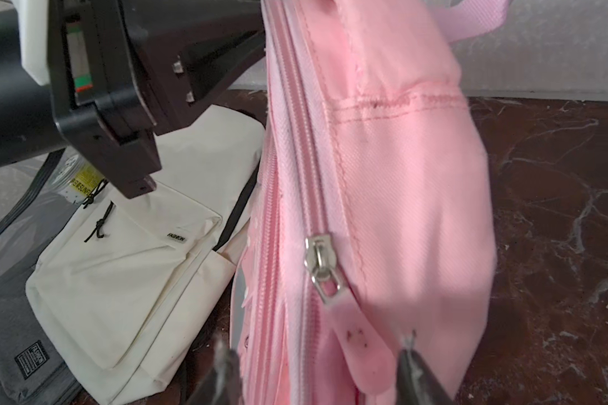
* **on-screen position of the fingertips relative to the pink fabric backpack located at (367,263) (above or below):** Below.
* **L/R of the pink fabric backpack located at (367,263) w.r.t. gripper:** Right.
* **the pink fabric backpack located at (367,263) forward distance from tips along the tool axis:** 32 millimeters.
